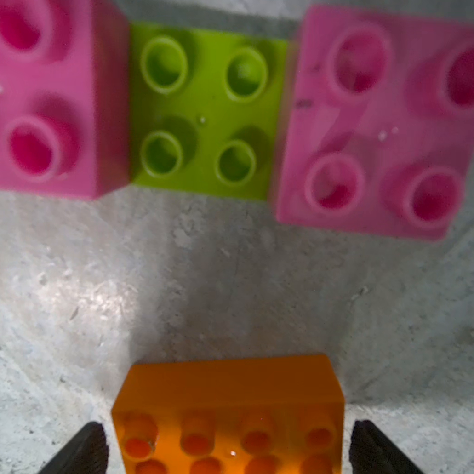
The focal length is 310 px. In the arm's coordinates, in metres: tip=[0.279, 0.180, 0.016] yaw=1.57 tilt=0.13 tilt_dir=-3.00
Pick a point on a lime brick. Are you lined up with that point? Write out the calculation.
Lime brick: at (207, 114)
Going straight down, the gripper lands at: (225, 439)
Gap right in the picture ~ -0.005 m
Gap up in the picture ~ 0.085 m
Picture right, in the arm's axes = (cos(yaw), sin(yaw)) = (cos(1.57), sin(1.57)) = (0.001, 1.000)
Picture up, in the arm's axes = (-sin(yaw), cos(yaw)) = (-1.000, 0.001)
Move = gap right * picture right + gap up * picture up = -0.005 * (0.001, 1.000) + 0.085 * (-1.000, 0.001) = (-0.085, -0.005) m
New position = tip + move = (0.279, 0.180) + (-0.085, -0.005) = (0.194, 0.175) m
Distance to move = sqrt((-0.085)**2 + (-0.005)**2) = 0.085 m
Lined up (within 0.02 m)? 0.085 >= 0.02, so no
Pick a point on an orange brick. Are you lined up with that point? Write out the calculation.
Orange brick: at (229, 435)
Going straight down, the gripper lands at: (225, 439)
Gap right in the picture ~ 0.001 m
Gap up in the picture ~ 0.007 m
Picture right, in the arm's axes = (cos(yaw), sin(yaw)) = (cos(1.57), sin(1.57)) = (0.001, 1.000)
Picture up, in the arm's axes = (-sin(yaw), cos(yaw)) = (-1.000, 0.001)
Move = gap right * picture right + gap up * picture up = 0.001 * (0.001, 1.000) + 0.007 * (-1.000, 0.001) = (-0.007, 0.001) m
New position = tip + move = (0.279, 0.180) + (-0.007, 0.001) = (0.272, 0.181) m
Distance to move = sqrt((-0.007)**2 + 0.001**2) = 0.007 m
Lined up (within 0.02 m)? 0.007 < 0.02, so yes
